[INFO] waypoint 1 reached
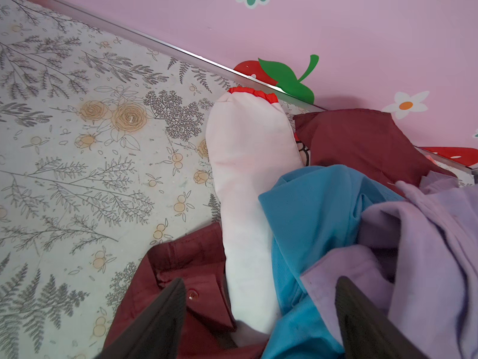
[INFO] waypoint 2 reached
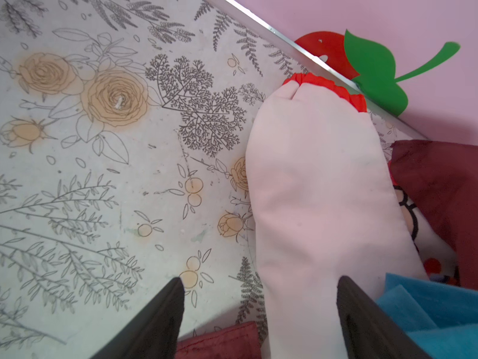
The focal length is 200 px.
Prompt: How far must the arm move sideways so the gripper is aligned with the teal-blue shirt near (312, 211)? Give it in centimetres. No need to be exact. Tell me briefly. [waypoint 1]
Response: Something like 5 centimeters right.

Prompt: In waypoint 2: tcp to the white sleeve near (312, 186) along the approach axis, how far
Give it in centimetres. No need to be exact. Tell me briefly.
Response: The white sleeve near (312, 186): 6 centimeters.

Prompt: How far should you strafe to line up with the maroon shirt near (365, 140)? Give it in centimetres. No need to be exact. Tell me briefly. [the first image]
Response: Approximately 13 centimeters right.

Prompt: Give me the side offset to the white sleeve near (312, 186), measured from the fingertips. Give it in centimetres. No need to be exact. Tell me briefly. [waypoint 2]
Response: Maybe 4 centimeters right.

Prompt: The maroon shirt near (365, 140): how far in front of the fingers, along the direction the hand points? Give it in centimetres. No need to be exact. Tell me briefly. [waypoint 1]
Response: 17 centimeters forward.

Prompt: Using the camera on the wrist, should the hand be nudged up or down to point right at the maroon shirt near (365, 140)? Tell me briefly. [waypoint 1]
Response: Go up.

